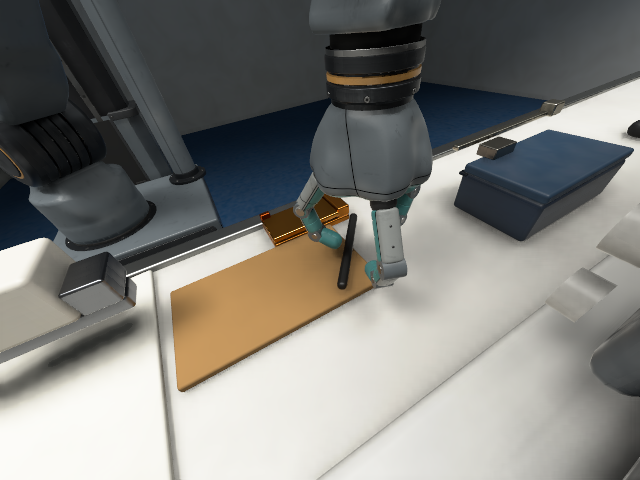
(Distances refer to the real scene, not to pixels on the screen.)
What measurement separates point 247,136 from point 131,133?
9.931 feet

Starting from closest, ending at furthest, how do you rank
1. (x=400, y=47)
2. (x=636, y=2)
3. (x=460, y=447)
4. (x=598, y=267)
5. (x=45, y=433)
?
(x=400, y=47)
(x=460, y=447)
(x=45, y=433)
(x=598, y=267)
(x=636, y=2)

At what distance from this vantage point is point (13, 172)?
362 mm

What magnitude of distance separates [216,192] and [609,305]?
2416 millimetres

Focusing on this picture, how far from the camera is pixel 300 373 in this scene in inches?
8.46

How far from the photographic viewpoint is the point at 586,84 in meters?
2.794

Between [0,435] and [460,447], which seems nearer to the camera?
[460,447]

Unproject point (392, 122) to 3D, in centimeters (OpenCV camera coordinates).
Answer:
(4.4, -7.1, 14.7)

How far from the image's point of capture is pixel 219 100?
11.925 feet

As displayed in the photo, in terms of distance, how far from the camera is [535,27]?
2978mm

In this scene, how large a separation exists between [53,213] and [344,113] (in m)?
0.514

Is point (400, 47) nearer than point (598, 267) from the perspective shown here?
Yes

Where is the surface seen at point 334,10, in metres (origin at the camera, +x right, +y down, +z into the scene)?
(0.007, -0.116, 0.123)

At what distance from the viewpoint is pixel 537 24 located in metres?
2.953

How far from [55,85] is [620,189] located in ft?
2.615

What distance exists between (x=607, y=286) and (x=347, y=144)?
0.547 feet

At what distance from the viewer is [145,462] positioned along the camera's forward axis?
0.174 meters

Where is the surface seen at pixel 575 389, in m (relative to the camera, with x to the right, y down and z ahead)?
(0.183, 0.107, 0.174)

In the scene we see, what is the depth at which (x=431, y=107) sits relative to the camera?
134.29 inches

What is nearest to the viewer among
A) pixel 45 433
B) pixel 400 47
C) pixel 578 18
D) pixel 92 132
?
pixel 400 47

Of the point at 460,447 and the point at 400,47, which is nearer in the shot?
the point at 400,47

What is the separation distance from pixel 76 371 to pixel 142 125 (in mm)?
567

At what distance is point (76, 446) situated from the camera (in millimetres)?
186
